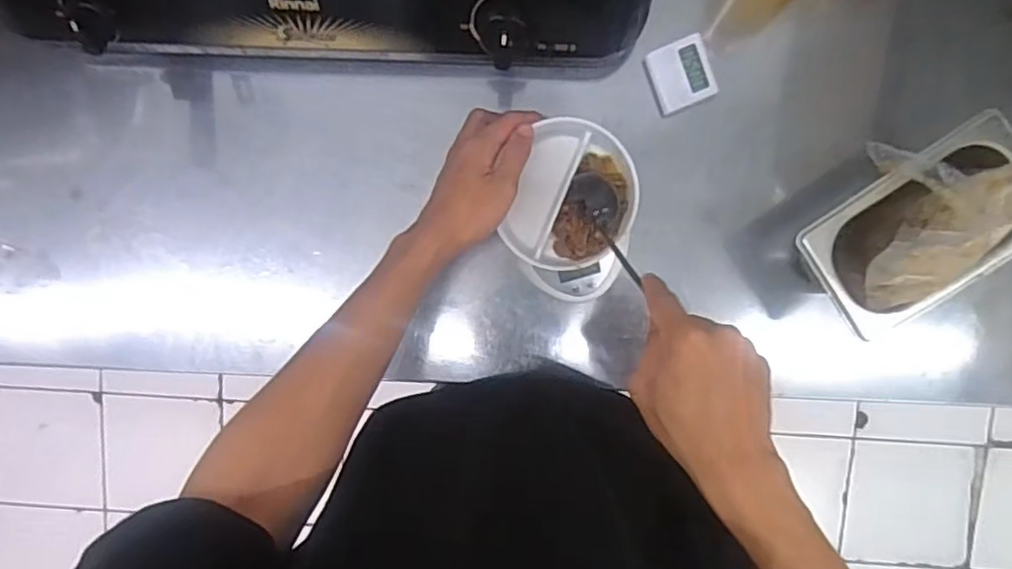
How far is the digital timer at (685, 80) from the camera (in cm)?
57.8
